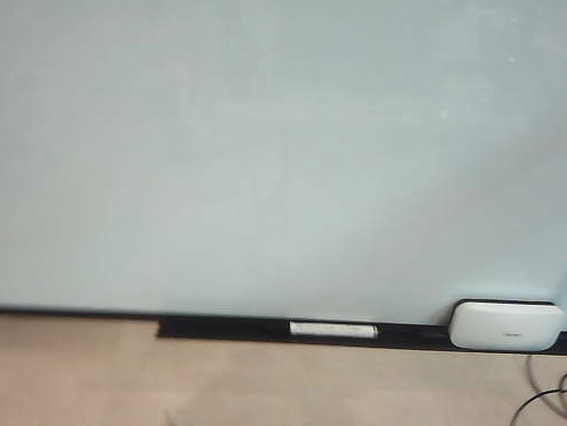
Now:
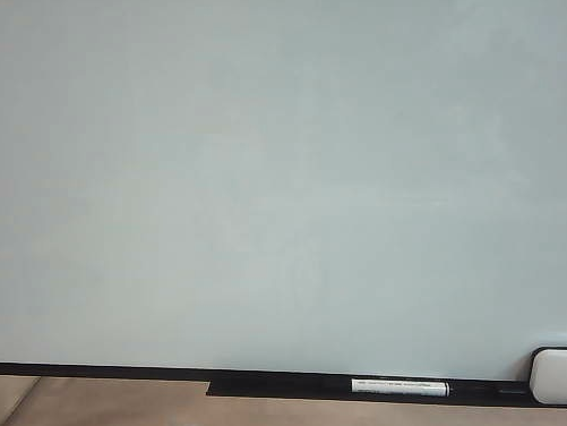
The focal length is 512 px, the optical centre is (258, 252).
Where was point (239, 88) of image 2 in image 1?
[181, 45]
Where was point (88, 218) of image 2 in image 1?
[27, 172]
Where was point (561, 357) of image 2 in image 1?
[478, 310]
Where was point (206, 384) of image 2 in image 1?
[154, 323]
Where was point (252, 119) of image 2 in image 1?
[196, 79]
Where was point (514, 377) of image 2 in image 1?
[436, 322]
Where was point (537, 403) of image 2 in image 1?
[452, 347]
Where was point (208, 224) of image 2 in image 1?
[152, 182]
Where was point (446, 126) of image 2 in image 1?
[395, 95]
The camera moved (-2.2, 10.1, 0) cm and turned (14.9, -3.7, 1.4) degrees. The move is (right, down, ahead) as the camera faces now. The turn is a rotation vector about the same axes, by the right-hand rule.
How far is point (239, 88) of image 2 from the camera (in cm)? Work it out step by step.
Match in image 1: (181, 45)
Lens distortion: small
With the camera's turn undone = (181, 45) rotated by (-14.9, 3.7, -1.4) degrees = (215, 190)
Shift in y = 190 - 88 = 102 px
Pixels from centre = 190 - 252 = -62 px
Depth = (focal length × move down - pixels from centre × move ahead) / shift = (512 × 10.1 - (-62) × 0) / 102 = (5171.2 - 0) / 102 = 5171.2 / 102 = 50.7 cm
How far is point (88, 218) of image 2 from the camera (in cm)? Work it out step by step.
Match in image 1: (27, 172)
Lens distortion: small
With the camera's turn undone = (27, 172) rotated by (-14.9, 3.7, -1.4) degrees = (67, 311)
Shift in y = 311 - 218 = 93 px
Pixels from centre = 311 - 252 = 59 px
Depth = (focal length × move down - pixels from centre × move ahead) / shift = (512 × 10.1 - 59 × 0) / 93 = (5171.2 - 0) / 93 = 5171.2 / 93 = 55.6 cm
